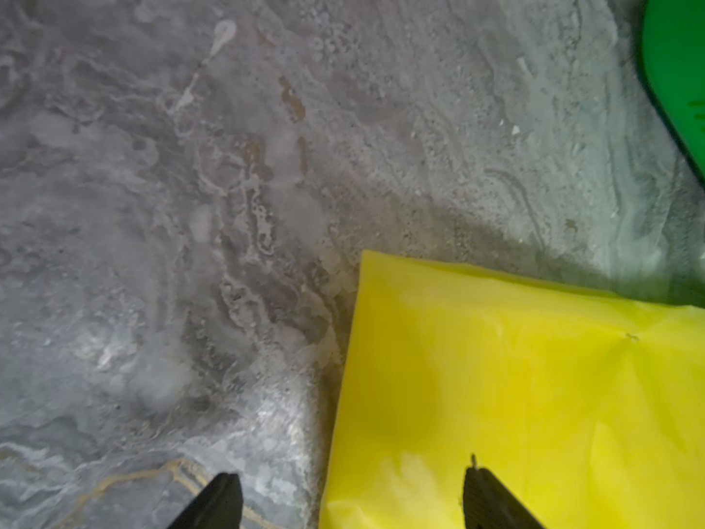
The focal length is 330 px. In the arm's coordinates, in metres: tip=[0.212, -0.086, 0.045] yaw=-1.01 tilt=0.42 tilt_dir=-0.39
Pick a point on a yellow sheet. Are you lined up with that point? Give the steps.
Yellow sheet: at (629, 410)
Where the gripper would land: (325, 415)
Gap right in the image ≈ 0.151 m
Gap up in the image ≈ -0.019 m
Image right, in the arm's axes = (cos(yaw), sin(yaw)) = (cos(-1.01), sin(-1.01)) = (0.532, -0.847)
Image up, in the arm's axes = (-sin(yaw), cos(yaw)) = (0.847, 0.532)
Move = gap right · image right + gap up · image up = 0.151 · (0.532, -0.847) + (-0.019) · (0.847, 0.532) = (0.064, -0.138) m
Goal = tip + move = (0.212, -0.086) + (0.064, -0.138) = (0.276, -0.224) m
Distance to move = √(0.064² + (-0.138)²) = 0.152 m
Lined up (within 0.02 m)? 0.152 ≥ 0.02, so no
